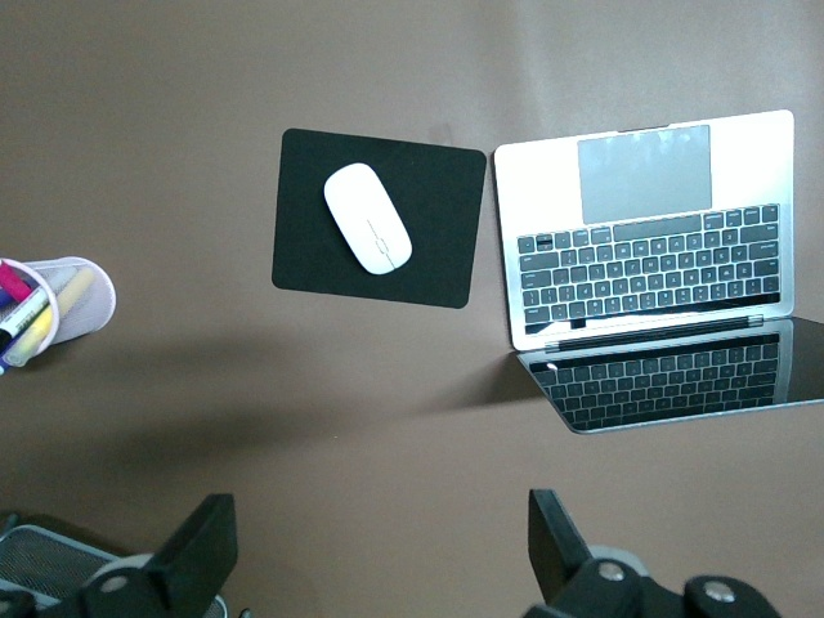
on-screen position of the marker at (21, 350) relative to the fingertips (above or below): above
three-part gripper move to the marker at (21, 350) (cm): 31 to the left, 1 up, 24 forward
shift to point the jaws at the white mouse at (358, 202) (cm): 5 to the left, 14 up
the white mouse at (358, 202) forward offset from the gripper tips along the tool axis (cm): 34
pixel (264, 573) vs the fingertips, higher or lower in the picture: lower
